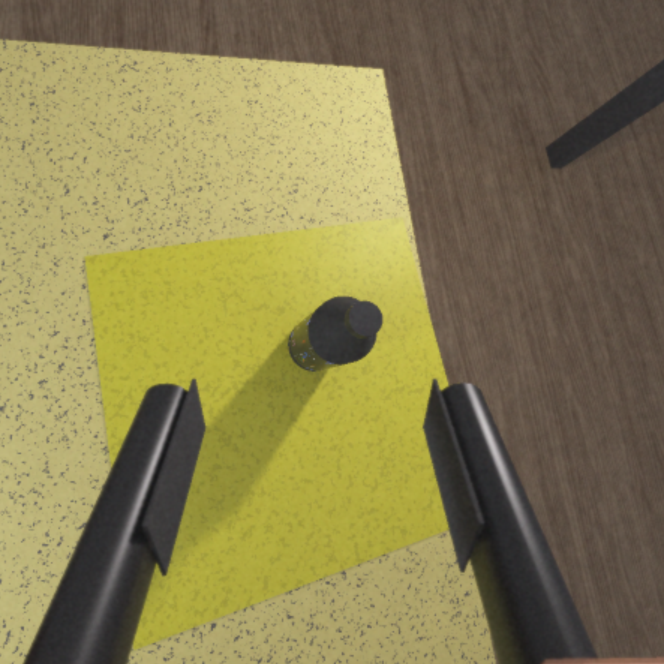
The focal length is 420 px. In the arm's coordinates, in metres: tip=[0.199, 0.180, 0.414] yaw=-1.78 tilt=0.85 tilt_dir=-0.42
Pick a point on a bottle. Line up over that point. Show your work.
Bottle: at (334, 333)
Going straight down, the gripper lands at: (234, 399)
Error right in the image ≈ 0.076 m
Error up in the image ≈ 0.057 m
Image right, in the arm's axes = (cos(yaw), sin(yaw)) = (cos(-1.78), sin(-1.78)) = (-0.208, -0.978)
Image up, in the arm's axes = (-sin(yaw), cos(yaw)) = (0.978, -0.208)
Move = error right × image right + error up × image up = 0.076 × (-0.208, -0.978) + 0.057 × (0.978, -0.208) = (0.040, -0.086) m
Target = tip + move = (0.199, 0.180) + (0.040, -0.086) = (0.239, 0.094) m
Distance to move = √(0.040² + (-0.086)²) = 0.095 m
Lined up before the move (within 0.02 m)? 0.095 ≥ 0.02, so no
